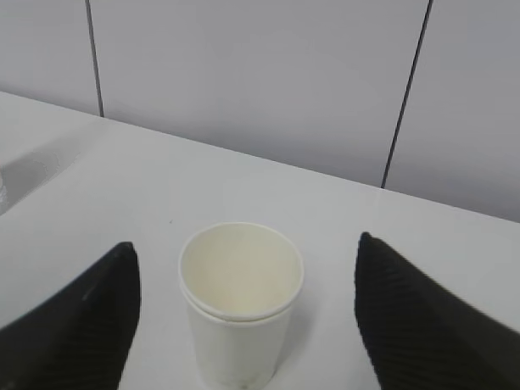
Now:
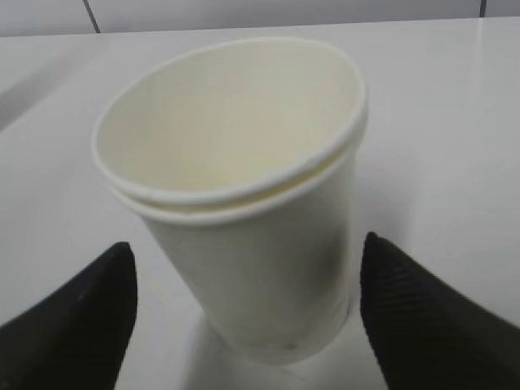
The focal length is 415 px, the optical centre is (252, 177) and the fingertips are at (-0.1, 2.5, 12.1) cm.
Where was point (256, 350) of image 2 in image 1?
[225, 385]
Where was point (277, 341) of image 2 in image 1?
[238, 383]
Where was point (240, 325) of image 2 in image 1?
[221, 372]
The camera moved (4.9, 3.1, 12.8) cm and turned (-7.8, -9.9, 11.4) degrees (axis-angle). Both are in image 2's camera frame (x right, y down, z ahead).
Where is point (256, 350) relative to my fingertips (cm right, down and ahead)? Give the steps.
Match in image 1: (225, 385)
Lens distortion: small
Without the rotation = (225, 385) rotated by (7.8, 9.9, -11.4) degrees = (331, 315)
Parallax in x = 331 − 256 = 75 px
Pixels from centre = 331 − 252 = 79 px
Depth = (focal length × move right − pixels from centre × move ahead) ÷ parallax = (415 × 4.9 − 79 × 12.8) ÷ 75 = (2033.5 − 1011.2) ÷ 75 = 1022.3 ÷ 75 = 13.6 cm
Right of the camera = (x − centre x) × depth ÷ focal length = (256 − 252) × 13.6 ÷ 415 = 0.1 cm
Down from the camera = (y − centre y) × depth ÷ focal length = (350 − 177) × 13.6 ÷ 415 = 5.7 cm
Offset = (right, down, depth) − fingertips = (0.1, 5.7, 13.6) − (-0.1, 2.5, 12.1) = (0.2, 3.2, 1.5) cm
Between the fingers? no
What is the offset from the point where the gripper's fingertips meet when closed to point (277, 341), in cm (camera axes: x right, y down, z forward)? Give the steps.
Match in image 1: (238, 383)
Lens distortion: small
Without the rotation = (238, 383) rotated by (7.8, 9.9, -11.4) degrees = (343, 311)
Parallax in x = 343 − 277 = 66 px
Pixels from centre = 343 − 252 = 91 px
Depth = (focal length × move right − pixels from centre × move ahead) ÷ parallax = (415 × 4.9 − 91 × 12.8) ÷ 66 = (2033.5 − 1164.8) ÷ 66 = 868.7 ÷ 66 = 13.2 cm
Right of the camera = (x − centre x) × depth ÷ focal length = (277 − 252) × 13.2 ÷ 415 = 0.8 cm
Down from the camera = (y − centre y) × depth ÷ focal length = (341 − 177) × 13.2 ÷ 415 = 5.2 cm
Offset = (right, down, depth) − fingertips = (0.8, 5.2, 13.2) − (-0.1, 2.5, 12.1) = (0.9, 2.7, 1.1) cm
Between the fingers? no
